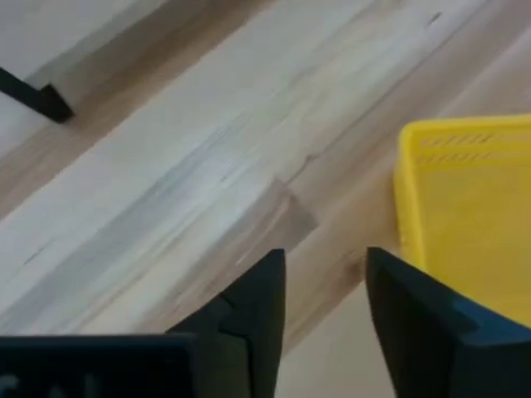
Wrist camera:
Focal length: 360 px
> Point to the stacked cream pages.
I don't see any stacked cream pages in this image.
